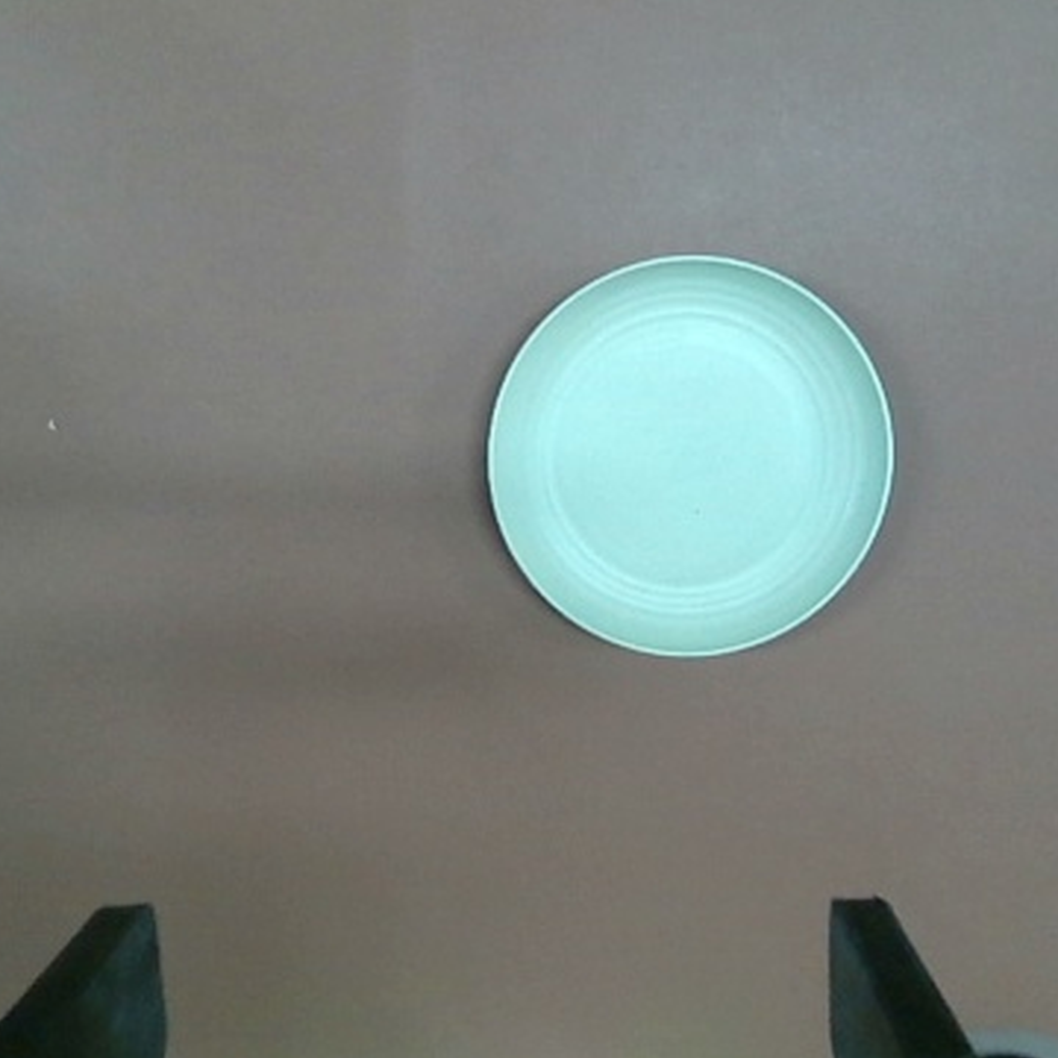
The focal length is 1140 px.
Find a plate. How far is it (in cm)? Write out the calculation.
Position in the image: (692, 415)
Edge pixels: (489, 456), (891, 456)
Size in pixels = 891 − 489 = 402 px
Real size ≈ 22.5 cm
Depth = focal length × real size / size in pixels = 1140 × 22.5 / 402 = 63.8 cm
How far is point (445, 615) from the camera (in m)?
0.674
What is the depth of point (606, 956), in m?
0.710
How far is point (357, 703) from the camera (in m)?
0.684
